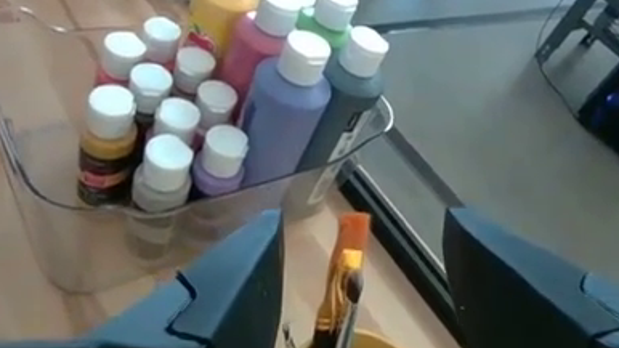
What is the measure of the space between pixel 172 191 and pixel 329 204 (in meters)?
0.18

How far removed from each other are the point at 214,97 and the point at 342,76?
0.09 m

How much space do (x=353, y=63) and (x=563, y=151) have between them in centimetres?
224.9

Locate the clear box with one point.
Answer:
(26,151)

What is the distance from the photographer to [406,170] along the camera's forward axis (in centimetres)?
187.8

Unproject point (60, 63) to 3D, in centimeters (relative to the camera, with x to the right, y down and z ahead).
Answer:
(-21.9, -9.8, 46.0)

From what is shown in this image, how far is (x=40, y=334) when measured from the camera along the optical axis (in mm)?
317

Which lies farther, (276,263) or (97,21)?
(97,21)

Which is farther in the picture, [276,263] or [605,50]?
[605,50]

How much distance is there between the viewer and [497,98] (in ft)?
7.91

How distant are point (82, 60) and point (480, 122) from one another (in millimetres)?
2002

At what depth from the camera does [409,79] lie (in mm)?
2267

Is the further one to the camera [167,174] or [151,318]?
[167,174]

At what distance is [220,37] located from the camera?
1.215ft

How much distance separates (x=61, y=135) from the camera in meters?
0.41

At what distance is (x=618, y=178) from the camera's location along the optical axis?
7.568 ft

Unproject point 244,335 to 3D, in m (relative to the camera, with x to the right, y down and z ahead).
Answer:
(-0.009, 0.022, 0.074)

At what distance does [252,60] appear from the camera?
0.34 m
